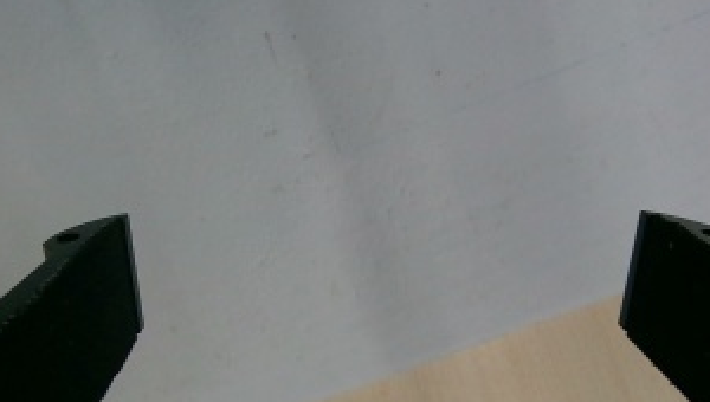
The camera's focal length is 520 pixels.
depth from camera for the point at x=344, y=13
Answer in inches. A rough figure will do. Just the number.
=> 9
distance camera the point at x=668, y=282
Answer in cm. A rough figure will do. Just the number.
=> 9
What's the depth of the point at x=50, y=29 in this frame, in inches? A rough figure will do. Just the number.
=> 9
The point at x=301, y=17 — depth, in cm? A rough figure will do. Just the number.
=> 24
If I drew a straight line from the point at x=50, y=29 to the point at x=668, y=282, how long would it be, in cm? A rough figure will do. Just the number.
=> 25
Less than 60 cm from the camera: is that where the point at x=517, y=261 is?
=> yes
